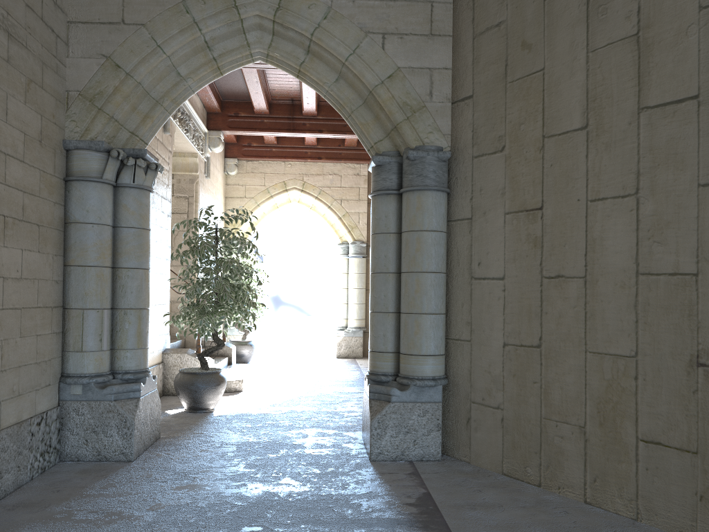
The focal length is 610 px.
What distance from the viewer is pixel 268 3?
3417 mm

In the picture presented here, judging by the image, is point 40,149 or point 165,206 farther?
point 165,206

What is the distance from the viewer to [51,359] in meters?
3.21

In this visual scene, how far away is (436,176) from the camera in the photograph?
3.44 meters

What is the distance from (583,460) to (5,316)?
266 centimetres

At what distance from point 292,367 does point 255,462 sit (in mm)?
4571

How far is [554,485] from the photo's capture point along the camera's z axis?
9.50 feet

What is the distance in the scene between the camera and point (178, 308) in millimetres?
7073

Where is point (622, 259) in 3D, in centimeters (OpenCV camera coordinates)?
(114, -15, 262)

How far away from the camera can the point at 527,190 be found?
10.1 ft

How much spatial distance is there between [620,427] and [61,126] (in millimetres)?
3146

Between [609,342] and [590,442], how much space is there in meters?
0.46

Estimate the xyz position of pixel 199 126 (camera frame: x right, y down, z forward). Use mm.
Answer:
(-1771, -1916, 6990)

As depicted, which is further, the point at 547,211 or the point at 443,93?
the point at 443,93

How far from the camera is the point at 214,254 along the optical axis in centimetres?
472

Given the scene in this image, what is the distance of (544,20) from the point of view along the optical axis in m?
2.99

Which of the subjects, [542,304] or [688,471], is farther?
[542,304]

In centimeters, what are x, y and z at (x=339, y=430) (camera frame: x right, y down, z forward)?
(-10, 93, 419)

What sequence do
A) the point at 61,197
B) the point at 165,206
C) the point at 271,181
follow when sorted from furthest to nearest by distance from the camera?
the point at 271,181 → the point at 165,206 → the point at 61,197

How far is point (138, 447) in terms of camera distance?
11.2 feet

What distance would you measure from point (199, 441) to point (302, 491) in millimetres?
1187

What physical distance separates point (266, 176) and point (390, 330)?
241 inches

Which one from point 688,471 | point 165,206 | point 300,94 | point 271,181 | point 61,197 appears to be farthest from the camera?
point 271,181
